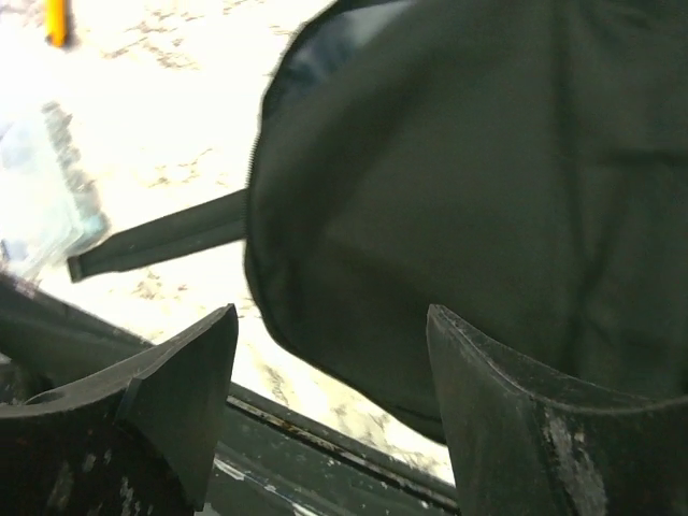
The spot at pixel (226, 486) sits 44 centimeters from the camera.
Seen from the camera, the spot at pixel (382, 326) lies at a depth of 27 centimeters.
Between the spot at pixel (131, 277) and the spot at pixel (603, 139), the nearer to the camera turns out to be the spot at pixel (603, 139).
